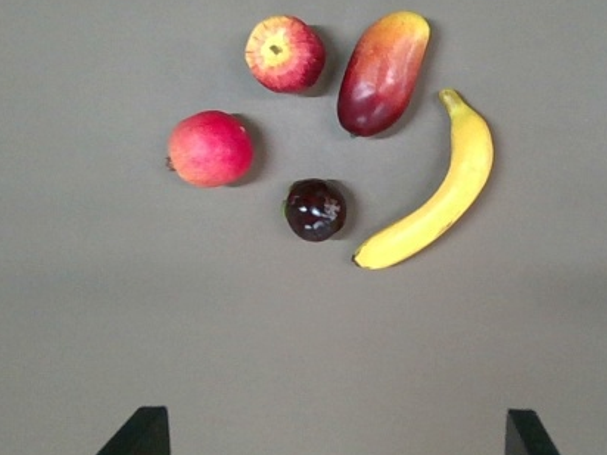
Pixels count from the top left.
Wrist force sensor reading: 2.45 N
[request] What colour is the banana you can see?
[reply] Yellow
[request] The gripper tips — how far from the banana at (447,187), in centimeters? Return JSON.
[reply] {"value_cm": 38}
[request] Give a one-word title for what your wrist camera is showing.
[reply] Fruit
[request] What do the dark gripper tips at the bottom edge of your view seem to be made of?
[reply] Black plastic or rubber
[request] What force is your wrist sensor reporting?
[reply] 2.45 N
